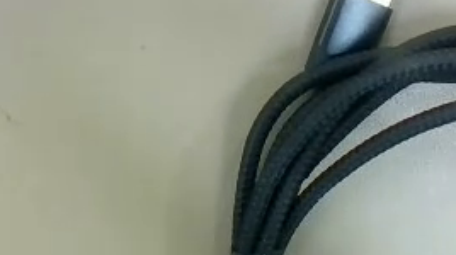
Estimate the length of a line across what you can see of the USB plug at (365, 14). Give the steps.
Physical size: about 1.4 cm
Edge pixels: (329, 1), (387, 22)
Size in pixels = sqrt((387 - 329)^2 + (22 - 1)^2) = 62 px
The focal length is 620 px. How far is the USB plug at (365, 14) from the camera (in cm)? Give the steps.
Distance = focal length * physical size / size in pixels = 620 * 1.4 / 62 = 14.0 cm
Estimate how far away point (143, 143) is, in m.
0.150
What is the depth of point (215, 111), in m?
0.148
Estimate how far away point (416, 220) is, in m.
0.159
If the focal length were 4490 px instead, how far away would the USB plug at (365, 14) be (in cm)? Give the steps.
Distance = focal length * physical size / size in pixels = 4490 * 1.4 / 62 = 101.4 cm
